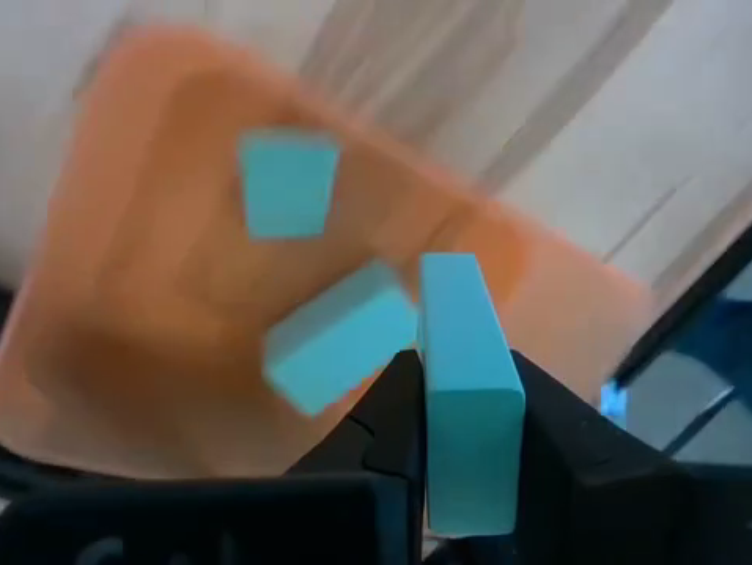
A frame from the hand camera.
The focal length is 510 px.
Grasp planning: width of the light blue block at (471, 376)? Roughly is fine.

14 millimeters

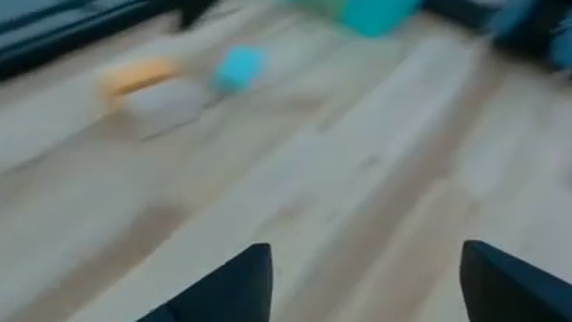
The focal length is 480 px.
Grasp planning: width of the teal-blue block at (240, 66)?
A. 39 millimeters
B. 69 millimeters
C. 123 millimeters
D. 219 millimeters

A

